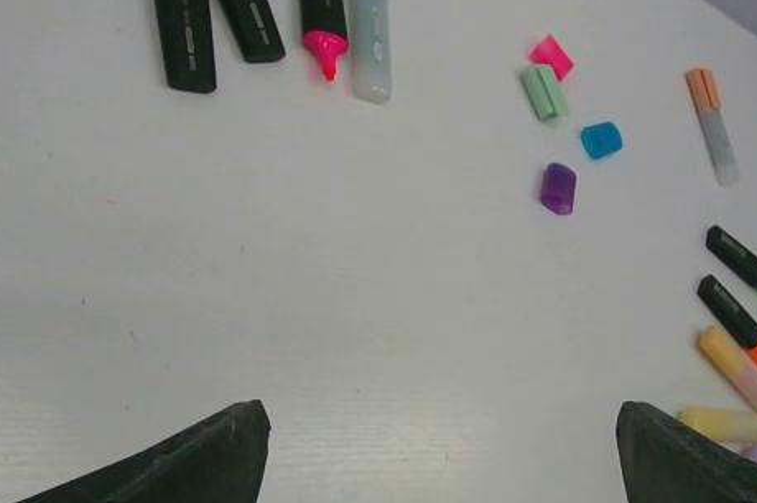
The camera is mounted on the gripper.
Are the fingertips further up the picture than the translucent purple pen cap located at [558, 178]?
no
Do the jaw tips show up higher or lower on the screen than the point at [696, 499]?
higher
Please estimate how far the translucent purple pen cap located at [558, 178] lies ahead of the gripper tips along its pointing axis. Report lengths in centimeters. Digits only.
30.0
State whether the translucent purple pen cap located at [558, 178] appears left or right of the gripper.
right
